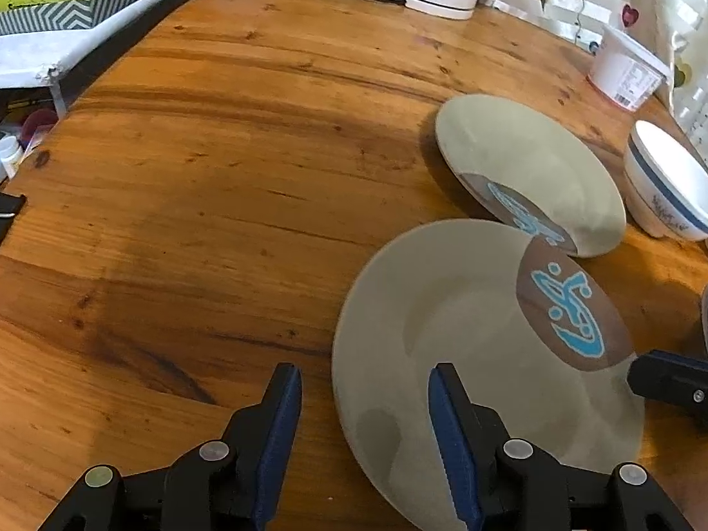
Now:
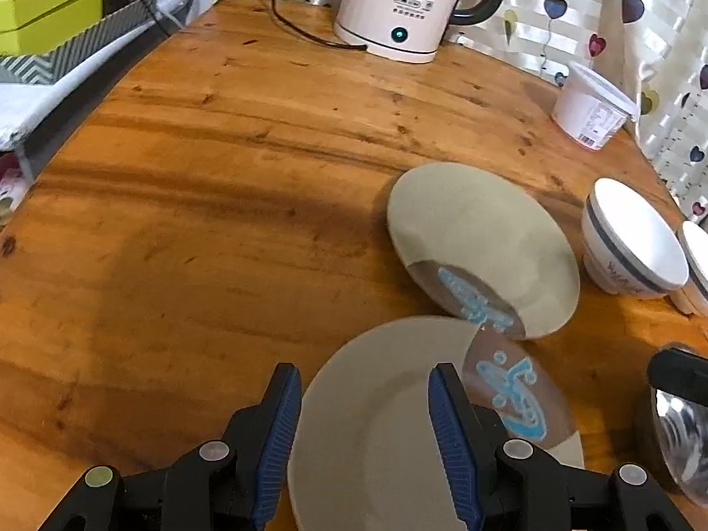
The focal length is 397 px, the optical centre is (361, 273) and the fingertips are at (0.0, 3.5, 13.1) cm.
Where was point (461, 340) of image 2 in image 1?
[515, 246]
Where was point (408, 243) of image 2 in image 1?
[457, 156]
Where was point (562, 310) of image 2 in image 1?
[611, 236]
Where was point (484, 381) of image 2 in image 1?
[541, 290]
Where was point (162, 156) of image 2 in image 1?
[204, 80]
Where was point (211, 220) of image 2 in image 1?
[255, 132]
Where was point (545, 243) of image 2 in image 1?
[590, 176]
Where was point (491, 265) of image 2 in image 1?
[539, 188]
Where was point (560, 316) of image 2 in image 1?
[610, 241]
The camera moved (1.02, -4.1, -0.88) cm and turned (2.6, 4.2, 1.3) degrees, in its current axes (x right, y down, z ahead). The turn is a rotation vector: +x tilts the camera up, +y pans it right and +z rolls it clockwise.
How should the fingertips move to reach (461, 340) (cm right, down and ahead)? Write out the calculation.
Match in image 1: (515, 246)
Lens distortion: small
With the camera's turn undone = (515, 246) rotated by (-2.6, -4.2, -1.3) degrees = (482, 261)
Shift in y = 261 - 340 = -79 px
Pixels from centre = 261 - 273 = -12 px
Depth = (focal length * move down - pixels from centre * move ahead) / shift = (397 * (-4.1) - (-12) * (-0.88)) / (-79) = (-1627.7 - 10.56) / (-79) = -1638.26 / (-79) = 20.7 cm
Right of the camera ~ 5.4 cm
Down from the camera ~ 3.6 cm
Offset = (right, down, depth) - fingertips = (5.4, 3.6, 20.7) - (0.0, 3.5, 13.1) = (5.4, 0.1, 7.6) cm
Between the fingers? no
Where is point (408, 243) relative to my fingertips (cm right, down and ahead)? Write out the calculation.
Match in image 1: (457, 156)
Lens distortion: too large to triangulate
Depth by eye ~ 23.6 cm
Right of the camera = (x - centre x) * depth / focal length = (408 - 361) * 23.6 / 397 = 2.8 cm
Down from the camera = (y - centre y) * depth / focal length = (243 - 273) * 23.6 / 397 = -1.8 cm
Offset = (right, down, depth) - fingertips = (2.8, -1.8, 23.6) - (0.0, 3.5, 13.1) = (2.8, -5.3, 10.5) cm
Between the fingers? no
